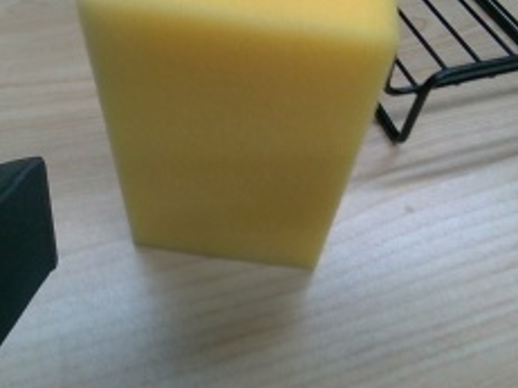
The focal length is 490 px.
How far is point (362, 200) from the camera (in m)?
0.20
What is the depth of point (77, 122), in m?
0.22
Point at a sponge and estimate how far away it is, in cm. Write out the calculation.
Location: (243, 88)
Endpoints: (94, 78), (367, 117)
Size in the image = √((367 − 94)² + (117 − 78)²) = 276 px
Actual size ≈ 6.7 cm
Depth = focal length × actual size ÷ size in the image = 490 × 6.7 ÷ 276 = 11.9 cm
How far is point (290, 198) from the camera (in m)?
0.15
